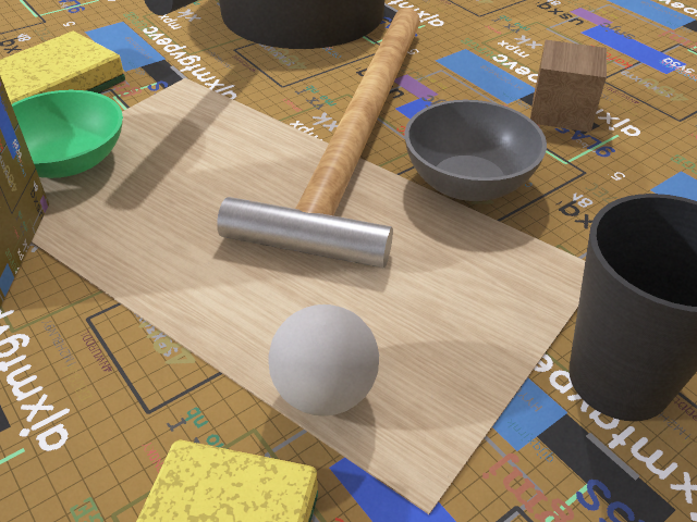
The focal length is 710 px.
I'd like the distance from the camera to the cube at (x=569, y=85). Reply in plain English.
About 54.5 cm from the camera.
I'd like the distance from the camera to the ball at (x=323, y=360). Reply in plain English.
About 33.5 cm from the camera.
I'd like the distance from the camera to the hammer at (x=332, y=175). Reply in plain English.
About 48.1 cm from the camera.
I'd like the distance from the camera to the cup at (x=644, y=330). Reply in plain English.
About 31.3 cm from the camera.
